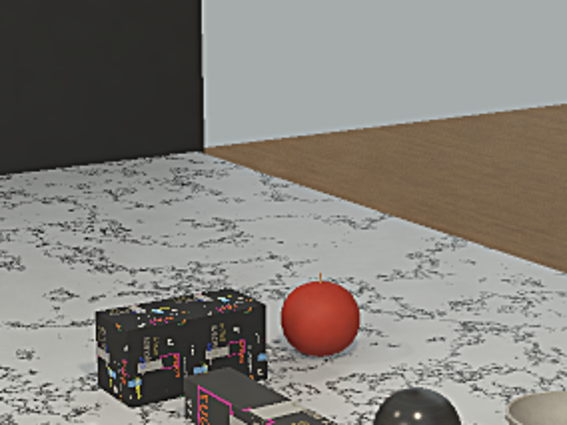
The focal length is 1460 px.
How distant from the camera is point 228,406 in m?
1.138

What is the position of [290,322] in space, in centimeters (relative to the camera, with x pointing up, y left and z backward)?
(-10.0, -0.6, -133.3)

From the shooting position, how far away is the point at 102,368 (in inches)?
49.80

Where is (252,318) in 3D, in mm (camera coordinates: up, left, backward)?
(-92, 27, -1275)

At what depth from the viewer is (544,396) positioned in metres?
1.179

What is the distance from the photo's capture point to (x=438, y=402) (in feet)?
3.498

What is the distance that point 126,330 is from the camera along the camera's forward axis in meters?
1.212

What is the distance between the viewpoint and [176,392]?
124.8cm

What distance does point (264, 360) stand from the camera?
50.81 inches

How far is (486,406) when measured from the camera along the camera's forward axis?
122.9 centimetres

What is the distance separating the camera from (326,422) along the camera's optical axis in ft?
3.588
